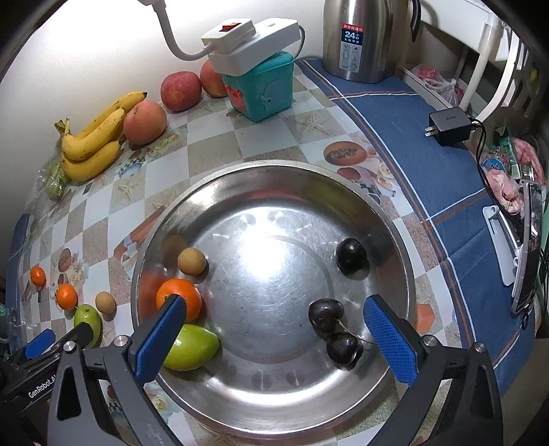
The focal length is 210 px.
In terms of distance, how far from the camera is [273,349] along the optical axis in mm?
157

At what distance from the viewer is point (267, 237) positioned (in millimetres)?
192

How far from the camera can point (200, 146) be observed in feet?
0.801

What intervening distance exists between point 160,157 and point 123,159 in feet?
0.306

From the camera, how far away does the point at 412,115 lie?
245 mm

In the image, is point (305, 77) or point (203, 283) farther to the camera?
point (305, 77)

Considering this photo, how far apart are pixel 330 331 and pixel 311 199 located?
0.377 ft

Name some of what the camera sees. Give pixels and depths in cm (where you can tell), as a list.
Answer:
- small brown fruit [191, 261]: 17.0 cm
- white power strip [250, 45]
- black charger [450, 125]
- teal box [264, 87]: 20.5 cm
- steel kettle [364, 38]
- green fruit [192, 347]: 13.2 cm

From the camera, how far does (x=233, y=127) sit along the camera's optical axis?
9.96 inches

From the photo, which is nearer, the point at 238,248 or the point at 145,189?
the point at 238,248

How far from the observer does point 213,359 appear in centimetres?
15.7

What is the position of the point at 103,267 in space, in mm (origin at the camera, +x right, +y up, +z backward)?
(-212, -39, -198)

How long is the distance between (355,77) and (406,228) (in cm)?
29.5

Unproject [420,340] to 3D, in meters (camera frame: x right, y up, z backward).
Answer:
(0.059, -0.042, -0.062)

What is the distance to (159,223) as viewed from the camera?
0.172 m

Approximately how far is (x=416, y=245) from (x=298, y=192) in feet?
0.421

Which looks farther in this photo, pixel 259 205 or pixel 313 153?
pixel 313 153

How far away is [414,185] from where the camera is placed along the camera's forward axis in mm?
198
